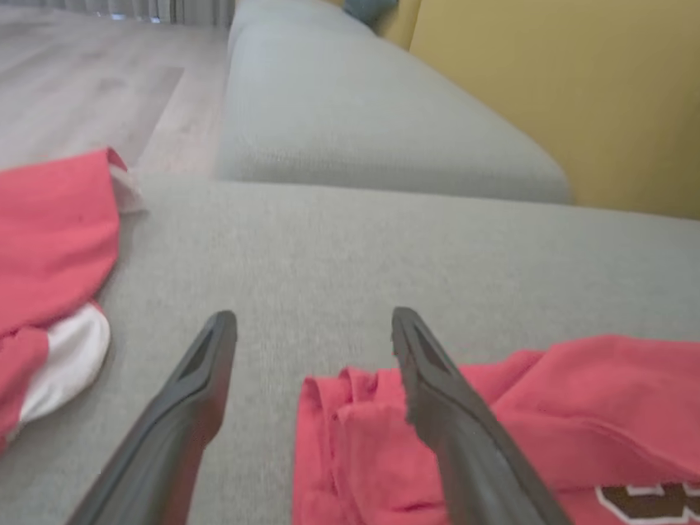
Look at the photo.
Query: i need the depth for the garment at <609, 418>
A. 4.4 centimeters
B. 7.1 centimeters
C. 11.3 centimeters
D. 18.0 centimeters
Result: D
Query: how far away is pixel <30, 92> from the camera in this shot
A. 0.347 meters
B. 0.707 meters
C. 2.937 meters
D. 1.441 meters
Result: D
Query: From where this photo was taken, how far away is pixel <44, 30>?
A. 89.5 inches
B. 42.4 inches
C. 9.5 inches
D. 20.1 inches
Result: A
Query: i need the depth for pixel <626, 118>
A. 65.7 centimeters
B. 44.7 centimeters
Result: A
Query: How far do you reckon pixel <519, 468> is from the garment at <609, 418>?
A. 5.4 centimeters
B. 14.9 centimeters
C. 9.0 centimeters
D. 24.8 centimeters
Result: B
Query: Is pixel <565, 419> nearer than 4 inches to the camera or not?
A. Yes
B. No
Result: B
